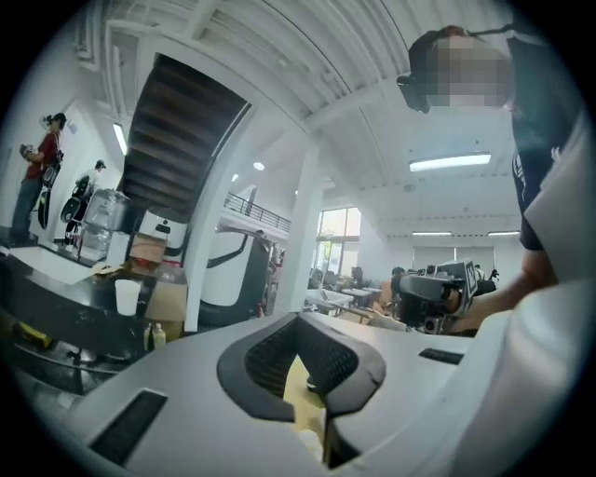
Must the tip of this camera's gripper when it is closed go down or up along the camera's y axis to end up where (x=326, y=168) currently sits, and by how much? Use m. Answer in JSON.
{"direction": "up", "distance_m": 0.980}

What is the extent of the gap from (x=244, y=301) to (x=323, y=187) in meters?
1.603

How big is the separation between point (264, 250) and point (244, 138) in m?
1.183

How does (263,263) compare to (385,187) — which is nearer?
(263,263)

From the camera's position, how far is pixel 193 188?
190.2 cm

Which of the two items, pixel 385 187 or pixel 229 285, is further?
pixel 385 187

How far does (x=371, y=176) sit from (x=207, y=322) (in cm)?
319.8

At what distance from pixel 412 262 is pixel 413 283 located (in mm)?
5977

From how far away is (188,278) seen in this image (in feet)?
3.054

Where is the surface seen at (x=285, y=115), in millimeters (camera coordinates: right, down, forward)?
(-133, -1353, 1279)

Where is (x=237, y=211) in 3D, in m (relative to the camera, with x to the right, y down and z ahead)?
(-2.911, -1.235, 6.532)

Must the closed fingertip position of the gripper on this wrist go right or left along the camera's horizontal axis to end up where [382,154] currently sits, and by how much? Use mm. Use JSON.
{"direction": "right", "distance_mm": 1272}

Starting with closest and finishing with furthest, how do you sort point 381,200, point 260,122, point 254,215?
1. point 260,122
2. point 381,200
3. point 254,215

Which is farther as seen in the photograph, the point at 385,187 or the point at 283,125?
the point at 385,187

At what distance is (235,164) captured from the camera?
3.569 feet

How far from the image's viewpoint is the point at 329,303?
4.111 ft

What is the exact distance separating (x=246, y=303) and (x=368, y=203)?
335.1cm

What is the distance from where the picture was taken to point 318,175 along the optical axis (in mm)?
1601

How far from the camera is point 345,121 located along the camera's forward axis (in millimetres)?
1420

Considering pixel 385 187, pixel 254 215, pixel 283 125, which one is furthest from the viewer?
pixel 254 215

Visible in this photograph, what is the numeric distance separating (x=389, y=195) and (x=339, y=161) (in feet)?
4.866

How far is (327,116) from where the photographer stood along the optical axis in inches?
49.90

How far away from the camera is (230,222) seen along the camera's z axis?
20.107 ft

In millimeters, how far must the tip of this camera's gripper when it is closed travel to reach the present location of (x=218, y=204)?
1138

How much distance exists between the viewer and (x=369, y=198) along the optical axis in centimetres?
302.3

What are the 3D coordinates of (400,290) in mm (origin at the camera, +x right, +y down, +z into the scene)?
(145, 74, 164)

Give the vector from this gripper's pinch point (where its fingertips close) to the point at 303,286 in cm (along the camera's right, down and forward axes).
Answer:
(5.1, 45.3, 127.9)
